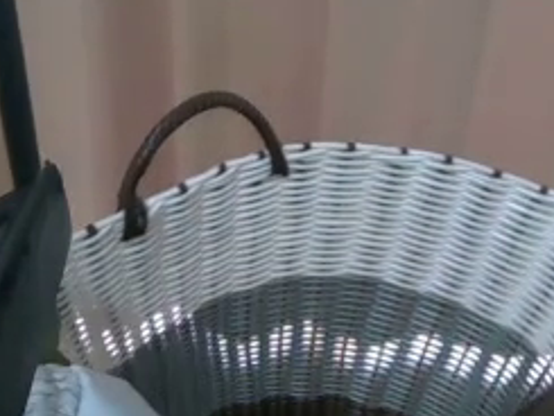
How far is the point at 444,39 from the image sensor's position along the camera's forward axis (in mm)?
755

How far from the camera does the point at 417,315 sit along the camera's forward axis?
2.104 feet

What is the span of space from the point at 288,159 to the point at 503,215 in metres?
0.181

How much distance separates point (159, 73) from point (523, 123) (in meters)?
0.397

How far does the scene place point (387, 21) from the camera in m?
0.769

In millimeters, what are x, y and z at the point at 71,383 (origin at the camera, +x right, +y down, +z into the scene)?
(-89, 76, 315)

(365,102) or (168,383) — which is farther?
(365,102)

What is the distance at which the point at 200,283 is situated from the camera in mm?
564

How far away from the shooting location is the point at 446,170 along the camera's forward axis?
1.873 ft

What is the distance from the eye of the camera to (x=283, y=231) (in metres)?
0.582

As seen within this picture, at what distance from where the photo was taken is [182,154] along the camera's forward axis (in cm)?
85.8

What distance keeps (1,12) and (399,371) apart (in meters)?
0.452

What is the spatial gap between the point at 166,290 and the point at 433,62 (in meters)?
0.401

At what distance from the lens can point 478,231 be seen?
59.0cm

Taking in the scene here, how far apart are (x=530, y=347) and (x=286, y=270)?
20.8cm

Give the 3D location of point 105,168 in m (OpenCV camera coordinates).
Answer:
(-0.200, -0.047, 0.863)

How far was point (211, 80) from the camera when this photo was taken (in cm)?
80.7

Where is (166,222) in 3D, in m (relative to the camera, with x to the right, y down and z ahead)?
(-0.075, 0.010, 0.503)

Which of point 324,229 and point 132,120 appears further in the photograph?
point 132,120

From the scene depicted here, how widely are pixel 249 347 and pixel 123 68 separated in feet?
1.118
